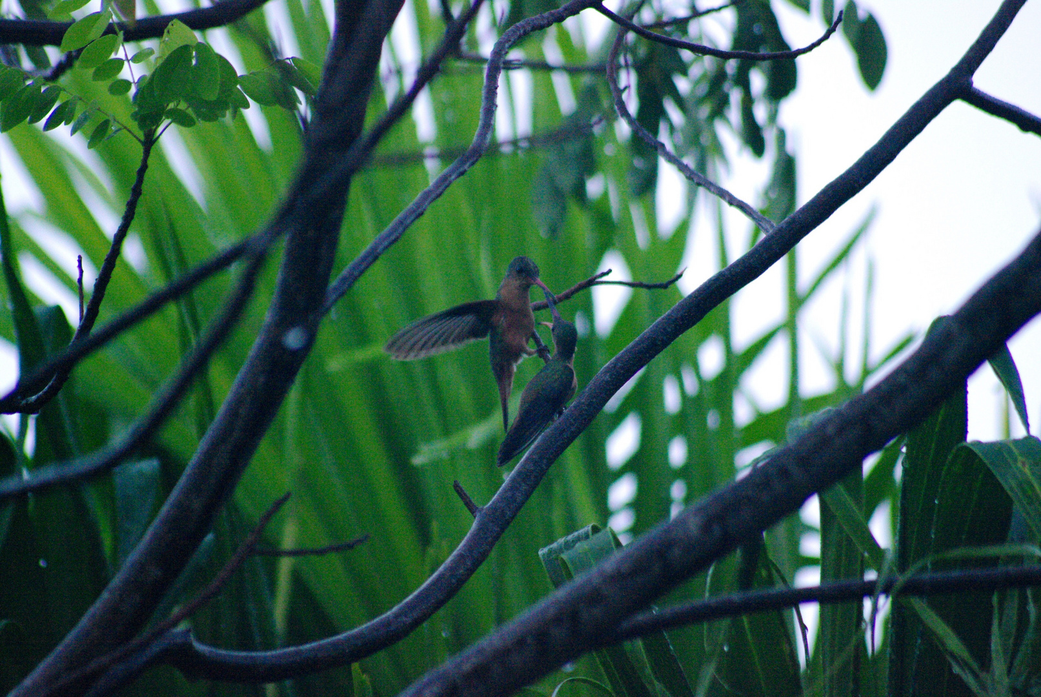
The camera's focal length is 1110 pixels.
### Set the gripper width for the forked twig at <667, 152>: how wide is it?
Maybe 0.6 cm.

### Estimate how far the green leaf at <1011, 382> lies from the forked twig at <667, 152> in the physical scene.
22.5 cm or so.

